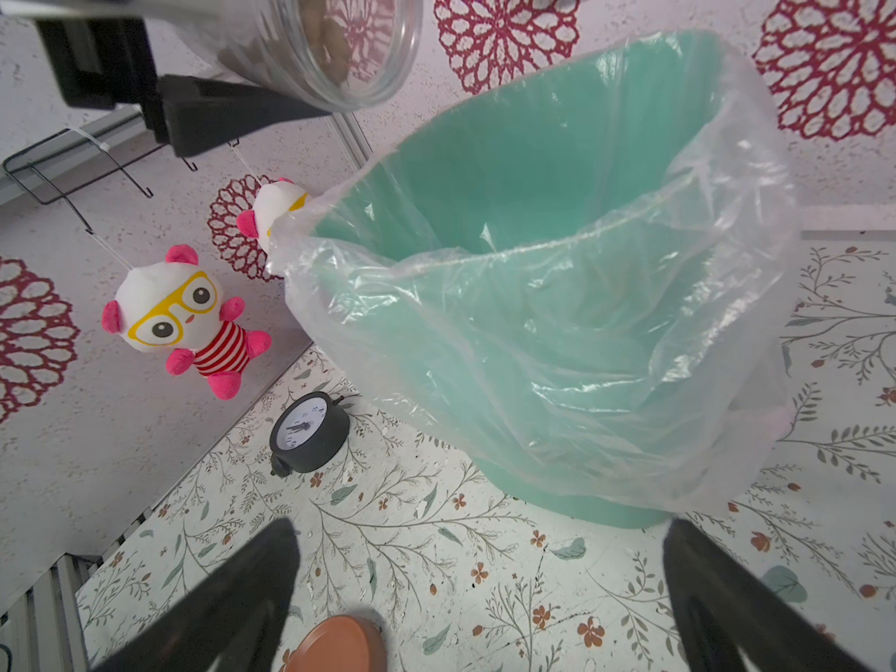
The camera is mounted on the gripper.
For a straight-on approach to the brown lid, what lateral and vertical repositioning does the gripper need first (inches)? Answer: I'd say 4.4 inches to the left and 9.9 inches down.
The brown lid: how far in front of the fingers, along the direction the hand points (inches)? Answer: 3.8 inches ahead.
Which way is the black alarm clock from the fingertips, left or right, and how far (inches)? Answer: Approximately 8.3 inches to the left.
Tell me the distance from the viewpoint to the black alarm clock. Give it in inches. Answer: 17.7 inches, roughly.
